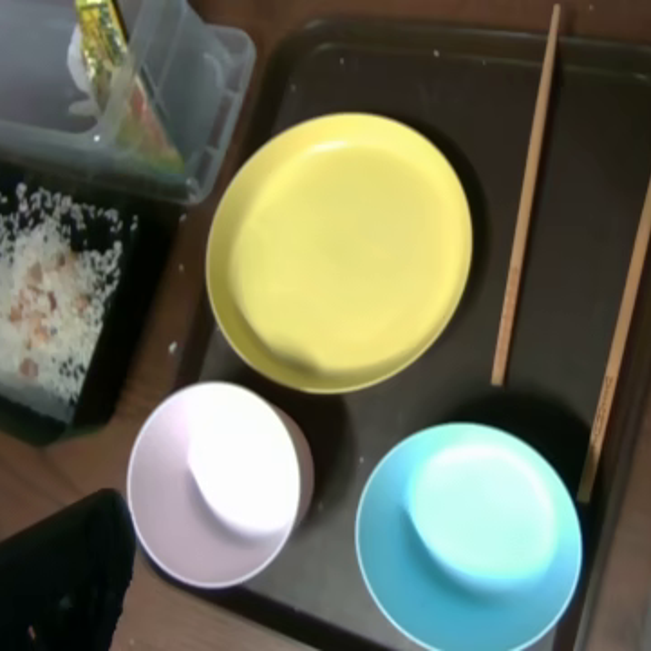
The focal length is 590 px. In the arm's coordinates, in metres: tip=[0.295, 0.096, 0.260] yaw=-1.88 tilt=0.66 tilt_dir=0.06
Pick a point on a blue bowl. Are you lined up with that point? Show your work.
Blue bowl: pixel (469, 532)
Going straight down, the gripper lands at: (527, 462)
Gap right in the picture ≈ -0.038 m
Gap up in the picture ≈ -0.043 m
Picture right, in the arm's axes = (cos(yaw), sin(yaw)) = (cos(-1.88), sin(-1.88)) = (-0.304, -0.953)
Picture up, in the arm's axes = (-sin(yaw), cos(yaw)) = (0.953, -0.304)
Move = gap right × picture right + gap up × picture up = -0.038 × (-0.304, -0.953) + (-0.043) × (0.953, -0.304) = (-0.029, 0.049) m
New position = tip + move = (0.295, 0.096) + (-0.029, 0.049) = (0.266, 0.145) m
Length of the move = √((-0.029)² + 0.049²) = 0.057 m
Lined up (within 0.02 m)? 0.057 ≥ 0.02, so no
